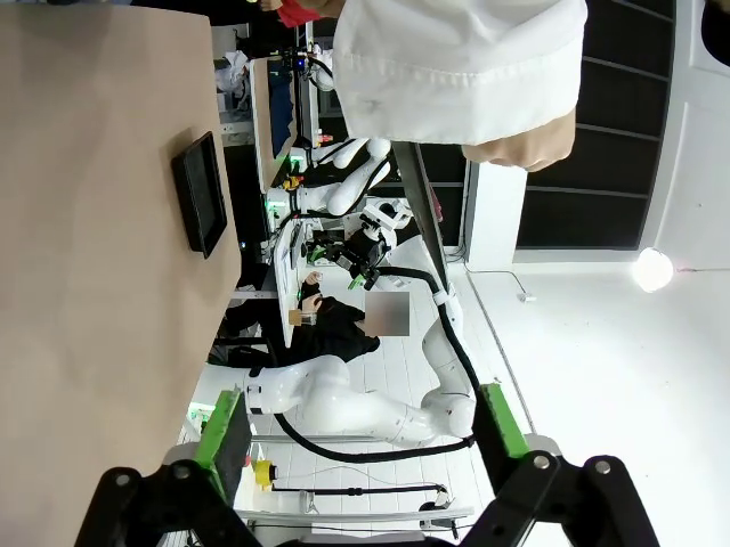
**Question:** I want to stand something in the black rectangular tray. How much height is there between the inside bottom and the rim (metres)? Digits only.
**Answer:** 0.018

